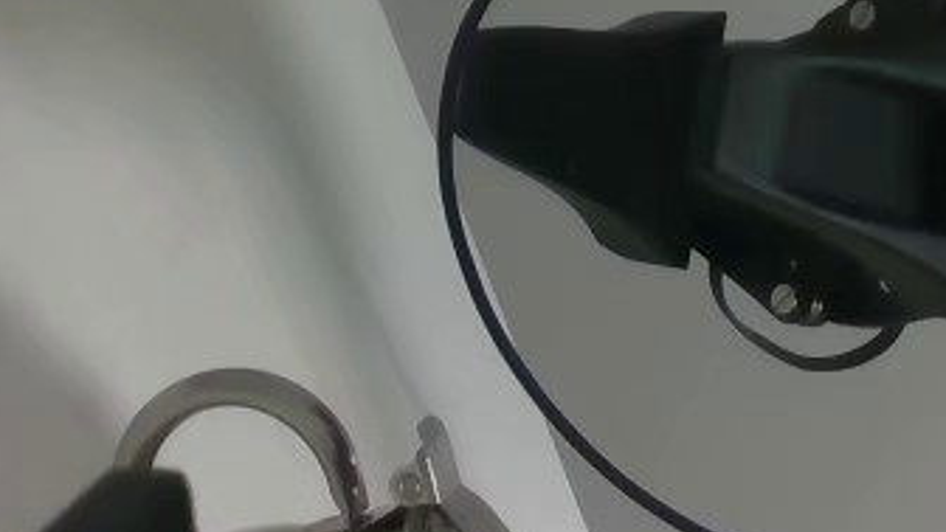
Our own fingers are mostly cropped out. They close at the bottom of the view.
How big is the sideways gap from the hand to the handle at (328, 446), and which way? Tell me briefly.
For the handle at (328, 446): 6.0 cm to the left.

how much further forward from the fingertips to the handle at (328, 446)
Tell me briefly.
I'd say 23.5 cm.

